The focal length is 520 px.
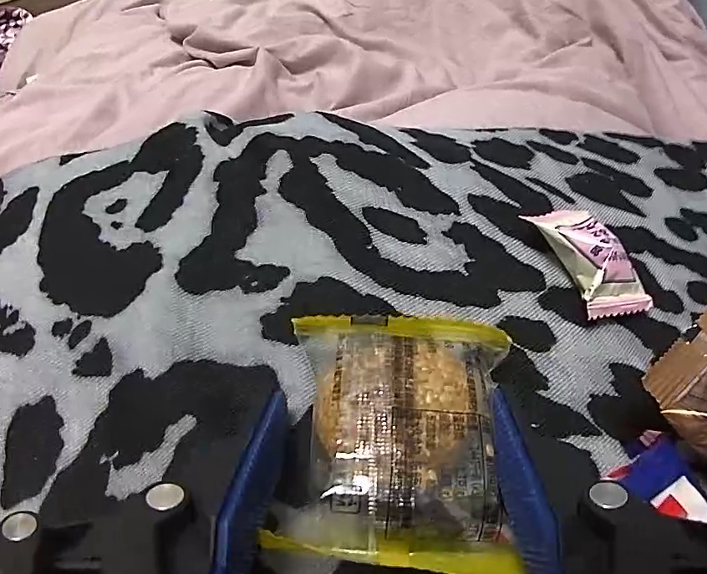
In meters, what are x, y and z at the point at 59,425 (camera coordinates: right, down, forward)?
(-0.083, 0.039, 0.124)

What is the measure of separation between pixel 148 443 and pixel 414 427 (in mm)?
69

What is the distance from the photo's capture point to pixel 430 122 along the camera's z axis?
1.295 feet

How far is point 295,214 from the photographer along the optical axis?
0.171 meters

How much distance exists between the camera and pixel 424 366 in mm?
124

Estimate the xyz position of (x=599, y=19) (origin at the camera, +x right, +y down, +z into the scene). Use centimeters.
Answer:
(32.2, -35.3, 55.7)

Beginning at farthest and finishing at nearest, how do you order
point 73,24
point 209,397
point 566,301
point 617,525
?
point 73,24
point 566,301
point 209,397
point 617,525

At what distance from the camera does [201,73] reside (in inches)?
19.27

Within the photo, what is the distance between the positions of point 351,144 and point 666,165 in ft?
0.501

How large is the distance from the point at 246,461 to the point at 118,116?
1.542ft

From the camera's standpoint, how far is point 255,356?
14.2cm

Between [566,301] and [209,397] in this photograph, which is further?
[566,301]

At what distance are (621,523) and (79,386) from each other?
0.137 meters

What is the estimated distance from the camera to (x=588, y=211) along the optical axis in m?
0.186

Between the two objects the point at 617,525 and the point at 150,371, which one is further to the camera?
the point at 150,371

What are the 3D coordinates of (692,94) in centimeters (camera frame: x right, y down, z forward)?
(45.6, -25.8, 55.0)

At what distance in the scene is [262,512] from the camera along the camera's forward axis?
9.4 cm

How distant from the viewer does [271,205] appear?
0.567 ft

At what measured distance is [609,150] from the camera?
21.2cm

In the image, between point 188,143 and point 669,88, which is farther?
point 669,88

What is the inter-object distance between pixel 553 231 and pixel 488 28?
21.15 inches

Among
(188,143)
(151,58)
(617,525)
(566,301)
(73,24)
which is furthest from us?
(73,24)
